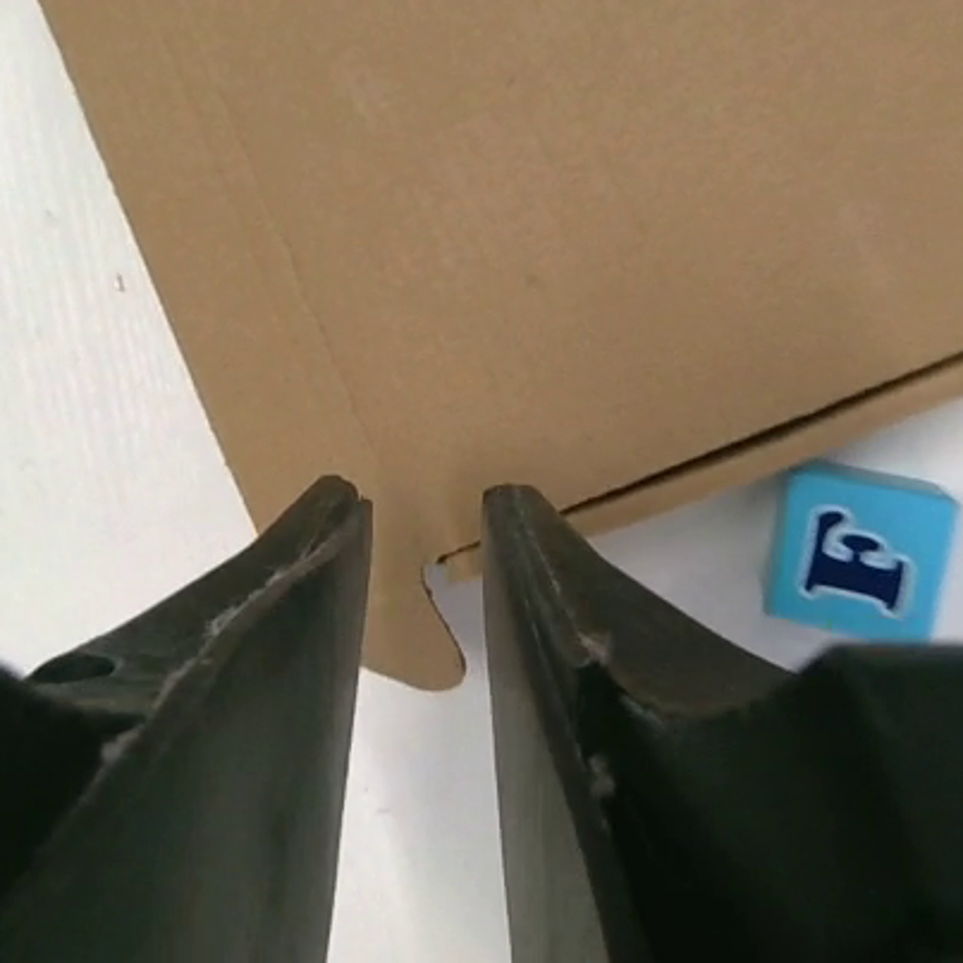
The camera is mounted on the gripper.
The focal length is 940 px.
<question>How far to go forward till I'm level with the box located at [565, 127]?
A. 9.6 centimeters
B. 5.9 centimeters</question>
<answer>B</answer>
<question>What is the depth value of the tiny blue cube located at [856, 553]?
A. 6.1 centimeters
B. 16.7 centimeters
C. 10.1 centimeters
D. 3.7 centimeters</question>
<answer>B</answer>
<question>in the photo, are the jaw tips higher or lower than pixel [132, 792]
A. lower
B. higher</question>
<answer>B</answer>
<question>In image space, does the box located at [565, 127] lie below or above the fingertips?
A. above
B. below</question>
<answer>A</answer>
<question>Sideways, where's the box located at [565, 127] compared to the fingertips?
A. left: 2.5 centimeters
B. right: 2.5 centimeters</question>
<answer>B</answer>
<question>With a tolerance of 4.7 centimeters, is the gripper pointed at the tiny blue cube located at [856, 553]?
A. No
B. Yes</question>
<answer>A</answer>
